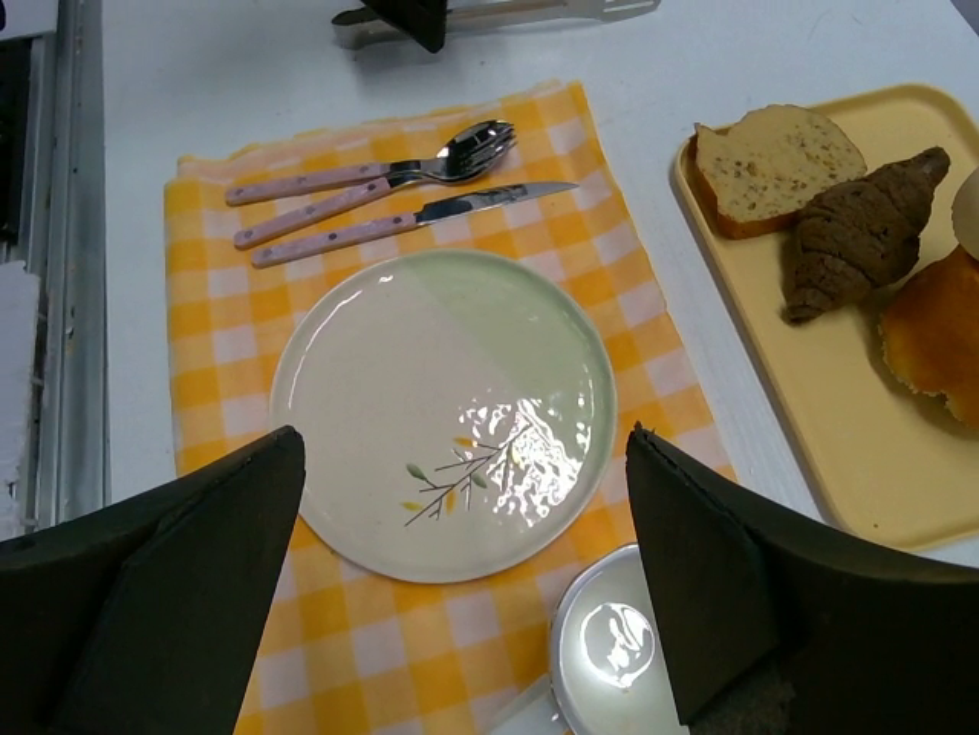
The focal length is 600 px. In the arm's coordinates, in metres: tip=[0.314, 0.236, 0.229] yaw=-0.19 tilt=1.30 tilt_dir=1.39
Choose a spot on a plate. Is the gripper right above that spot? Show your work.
Plate: at (445, 405)
Where the gripper would land: (482, 552)
Error right in the picture ≈ -0.025 m
Error up in the picture ≈ 0.087 m
Picture right, in the arm's axes = (cos(yaw), sin(yaw)) = (cos(-0.19), sin(-0.19)) = (0.982, -0.189)
Picture up, in the arm's axes = (-sin(yaw), cos(yaw)) = (0.189, 0.982)
Move = error right * picture right + error up * picture up = -0.025 * (0.982, -0.189) + 0.087 * (0.189, 0.982) = (-0.008, 0.090) m
Goal = tip + move = (0.314, 0.236) + (-0.008, 0.090) = (0.306, 0.326) m
Distance to move = sqrt((-0.008)^2 + 0.090^2) = 0.090 m
Lined up (within 0.02 m)? 0.090 >= 0.02, so no
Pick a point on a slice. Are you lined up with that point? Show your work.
Slice: at (773, 167)
Where the gripper would land: (482, 552)
Error right in the picture ≈ 0.194 m
Error up in the picture ≈ 0.249 m
Picture right, in the arm's axes = (cos(yaw), sin(yaw)) = (cos(-0.19), sin(-0.19)) = (0.982, -0.189)
Picture up, in the arm's axes = (-sin(yaw), cos(yaw)) = (0.189, 0.982)
Move = error right * picture right + error up * picture up = 0.194 * (0.982, -0.189) + 0.249 * (0.189, 0.982) = (0.238, 0.208) m
Goal = tip + move = (0.314, 0.236) + (0.238, 0.208) = (0.552, 0.444) m
Distance to move = sqrt(0.238^2 + 0.208^2) = 0.316 m
Lined up (within 0.02 m)? 0.316 >= 0.02, so no
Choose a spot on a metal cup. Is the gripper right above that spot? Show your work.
Metal cup: at (620, 651)
Where the gripper would land: (482, 552)
Error right in the picture ≈ 0.072 m
Error up in the picture ≈ -0.051 m
Picture right, in the arm's axes = (cos(yaw), sin(yaw)) = (cos(-0.19), sin(-0.19)) = (0.982, -0.189)
Picture up, in the arm's axes = (-sin(yaw), cos(yaw)) = (0.189, 0.982)
Move = error right * picture right + error up * picture up = 0.072 * (0.982, -0.189) + (-0.051) * (0.189, 0.982) = (0.061, -0.064) m
Goal = tip + move = (0.314, 0.236) + (0.061, -0.064) = (0.375, 0.172) m
Distance to move = sqrt(0.061^2 + (-0.064)^2) = 0.088 m
Lined up (within 0.02 m)? 0.088 >= 0.02, so no
